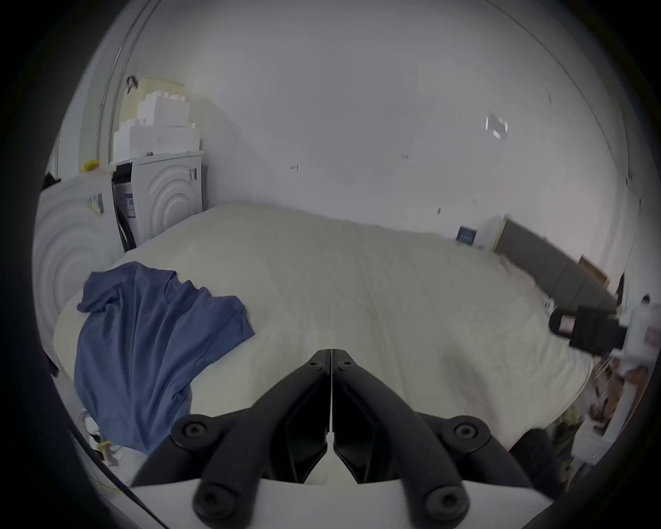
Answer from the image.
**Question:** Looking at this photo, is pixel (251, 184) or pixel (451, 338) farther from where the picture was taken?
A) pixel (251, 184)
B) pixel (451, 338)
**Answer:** A) pixel (251, 184)

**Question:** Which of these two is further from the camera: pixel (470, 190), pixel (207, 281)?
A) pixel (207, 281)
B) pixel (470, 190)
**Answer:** B) pixel (470, 190)

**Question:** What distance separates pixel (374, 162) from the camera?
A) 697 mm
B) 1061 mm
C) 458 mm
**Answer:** B) 1061 mm

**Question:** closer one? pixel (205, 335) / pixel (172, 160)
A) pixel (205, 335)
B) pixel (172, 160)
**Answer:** A) pixel (205, 335)

